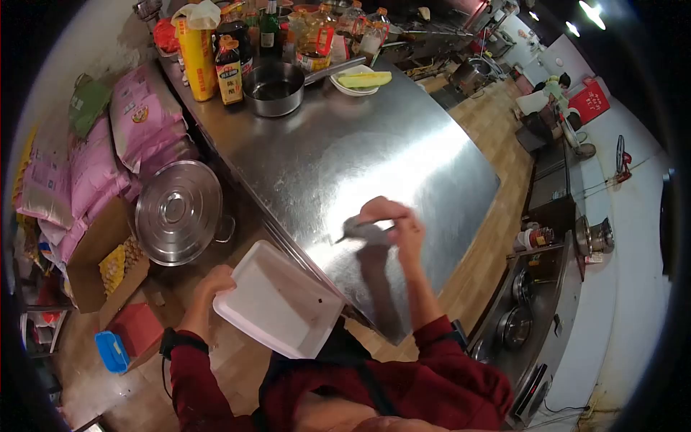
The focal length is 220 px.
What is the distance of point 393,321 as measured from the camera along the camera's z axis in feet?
1.559

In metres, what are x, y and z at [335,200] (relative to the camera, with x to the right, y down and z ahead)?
(-0.011, -0.059, 0.530)

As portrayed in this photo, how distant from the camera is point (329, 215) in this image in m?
0.516

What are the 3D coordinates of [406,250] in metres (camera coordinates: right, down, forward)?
(0.128, 0.049, 0.412)

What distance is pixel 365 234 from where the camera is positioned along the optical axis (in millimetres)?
529

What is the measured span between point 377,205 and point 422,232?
4.30 inches

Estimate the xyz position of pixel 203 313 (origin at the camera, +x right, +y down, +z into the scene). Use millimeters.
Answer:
(-292, 188, 378)

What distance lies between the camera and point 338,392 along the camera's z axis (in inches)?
8.28

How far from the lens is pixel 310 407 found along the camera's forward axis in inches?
7.57

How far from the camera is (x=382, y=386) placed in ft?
0.654

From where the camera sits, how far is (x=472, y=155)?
28.56 inches

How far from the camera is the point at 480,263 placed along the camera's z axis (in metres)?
1.586

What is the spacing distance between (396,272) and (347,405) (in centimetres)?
36.6

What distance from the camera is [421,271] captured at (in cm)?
40.2

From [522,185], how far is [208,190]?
317.1cm
